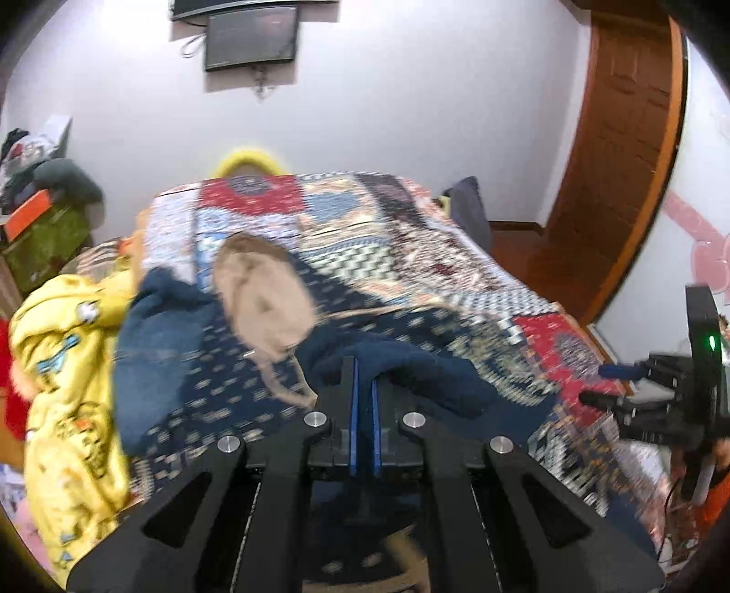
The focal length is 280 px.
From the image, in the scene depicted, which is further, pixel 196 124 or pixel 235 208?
pixel 196 124

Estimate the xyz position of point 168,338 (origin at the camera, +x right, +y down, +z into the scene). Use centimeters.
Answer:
(-27.9, 6.3, 31.9)

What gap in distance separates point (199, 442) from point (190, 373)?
3.09 inches

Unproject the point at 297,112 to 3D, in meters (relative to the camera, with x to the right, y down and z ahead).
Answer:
(-0.312, -0.817, 1.048)

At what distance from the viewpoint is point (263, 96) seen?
94.7 cm

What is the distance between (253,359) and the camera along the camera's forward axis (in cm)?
29.4

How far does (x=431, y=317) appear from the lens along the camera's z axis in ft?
0.957

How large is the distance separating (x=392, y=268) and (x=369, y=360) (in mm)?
386

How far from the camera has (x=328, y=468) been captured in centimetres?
6.1

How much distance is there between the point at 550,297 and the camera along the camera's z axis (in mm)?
1361

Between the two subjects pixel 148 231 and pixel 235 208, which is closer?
pixel 148 231

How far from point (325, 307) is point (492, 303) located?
282 mm

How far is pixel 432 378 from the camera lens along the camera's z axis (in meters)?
0.119

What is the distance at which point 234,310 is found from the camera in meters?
0.377

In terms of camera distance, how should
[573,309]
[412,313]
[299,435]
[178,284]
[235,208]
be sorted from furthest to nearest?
[573,309]
[235,208]
[178,284]
[412,313]
[299,435]

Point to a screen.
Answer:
(251, 36)

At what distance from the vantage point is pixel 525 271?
5.009ft

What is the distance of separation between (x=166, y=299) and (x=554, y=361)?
56.2 cm

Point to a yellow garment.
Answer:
[68,365]
